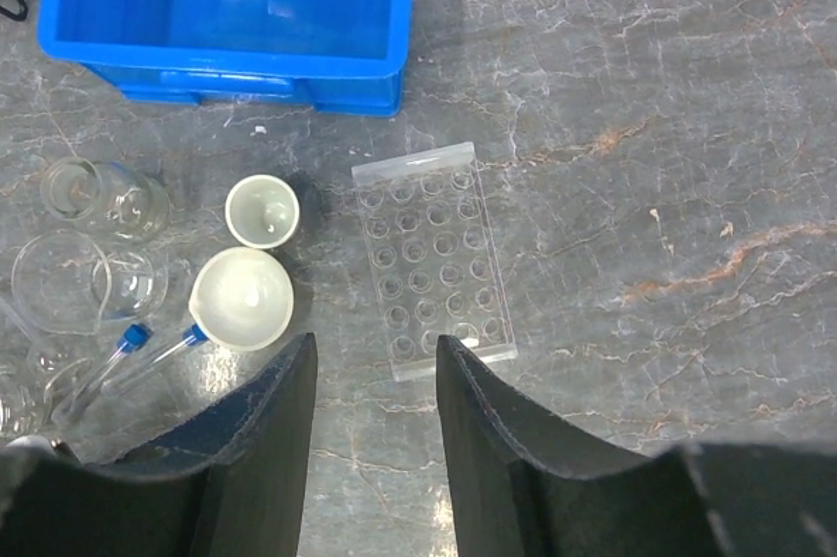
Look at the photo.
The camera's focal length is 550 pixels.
How far ahead of the fingertips is the small white bowl-shaped dish at pixel 242,296, measured along the gripper's pointing direction? -> 13.7 cm.
Are my finger tips less than 60 cm off from the blue bin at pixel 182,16? -> Yes.
How much further along its pointing direction must the tool tip go to reach the level of the blue cap at pixel 136,336? -> 12.3 cm.
